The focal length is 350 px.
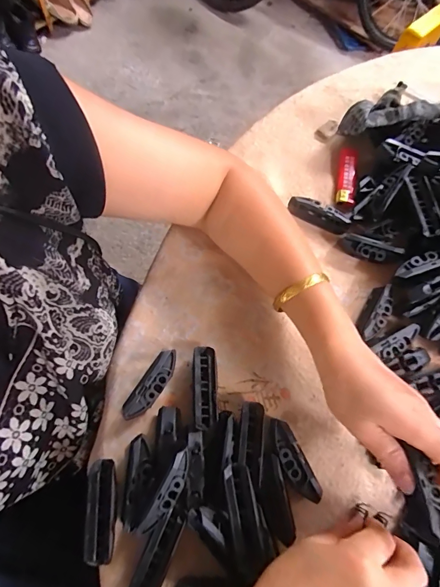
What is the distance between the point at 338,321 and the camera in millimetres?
284

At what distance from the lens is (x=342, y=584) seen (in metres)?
0.222

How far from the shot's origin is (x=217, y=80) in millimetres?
1492

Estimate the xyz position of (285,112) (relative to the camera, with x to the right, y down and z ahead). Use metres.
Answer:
(0.086, -0.237, 0.456)

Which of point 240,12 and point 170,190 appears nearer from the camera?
point 170,190

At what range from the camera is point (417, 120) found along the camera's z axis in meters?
0.399

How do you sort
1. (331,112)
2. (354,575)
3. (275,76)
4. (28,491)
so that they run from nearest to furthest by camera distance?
1. (354,575)
2. (28,491)
3. (331,112)
4. (275,76)

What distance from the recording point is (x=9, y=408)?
10.91 inches

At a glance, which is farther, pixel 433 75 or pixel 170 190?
pixel 433 75

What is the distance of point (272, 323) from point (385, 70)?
42.4cm

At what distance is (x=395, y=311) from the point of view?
36.2 cm

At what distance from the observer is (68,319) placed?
282 millimetres

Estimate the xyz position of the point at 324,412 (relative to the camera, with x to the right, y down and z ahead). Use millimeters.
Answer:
(99, 112, 329)

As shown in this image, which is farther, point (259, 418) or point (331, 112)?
point (331, 112)

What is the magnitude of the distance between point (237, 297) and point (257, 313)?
26mm

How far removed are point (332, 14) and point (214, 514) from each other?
2.046m

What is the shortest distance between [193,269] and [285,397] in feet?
0.523

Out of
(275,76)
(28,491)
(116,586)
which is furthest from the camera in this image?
(275,76)

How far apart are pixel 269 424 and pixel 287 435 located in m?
0.022

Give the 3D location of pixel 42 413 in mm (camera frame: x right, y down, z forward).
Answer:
(-151, 102, 296)

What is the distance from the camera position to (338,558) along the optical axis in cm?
23.2

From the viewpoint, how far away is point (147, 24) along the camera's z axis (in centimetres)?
145.1

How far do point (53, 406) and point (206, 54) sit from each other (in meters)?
1.636
